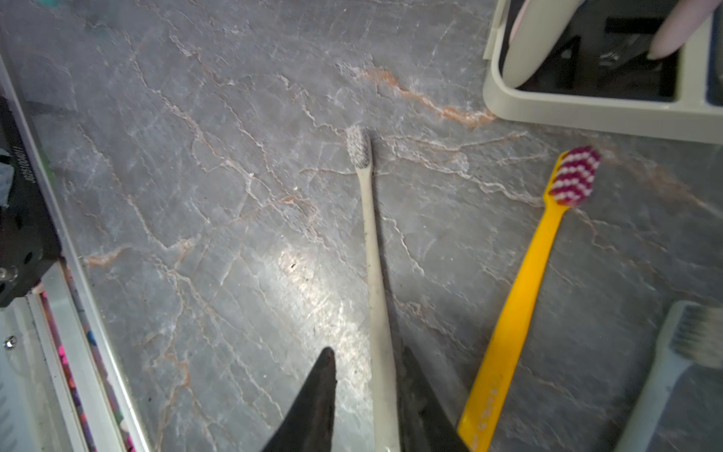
What depth would a depth sensor at the camera report for the spot at pixel (x=284, y=331)? Measure in mm. No need to be exact. Tell me briefly. Approximately 143 mm.
Determine the distance from the spot at pixel (x=80, y=186) to the spot at pixel (x=75, y=69). Measure in mm. No need to be exact. Tell me briefly. ~108 mm
Need to know the nearer one: the spot at pixel (x=75, y=69) or the spot at pixel (x=391, y=392). Answer in a sentence. The spot at pixel (x=391, y=392) is nearer the lens.
Of the two, the spot at pixel (x=80, y=186) and the spot at pixel (x=446, y=127), which one is farther back? Tell me briefly. Looks like the spot at pixel (x=80, y=186).
If I'm looking through this camera, how far away is the spot at pixel (x=419, y=181)? Measure in mm. No need to be exact. Answer in a sentence. Its depth is about 134 mm.
Depth estimate for the spot at pixel (x=501, y=203), please. Measure in mm. No need to be exact. Tell me briefly. 123 mm, roughly.
Estimate the real-world distance between the spot at pixel (x=391, y=392) and the spot at pixel (x=446, y=127). Measure in mm. No need to be exact. Tell me briefly. Close to 127 mm.
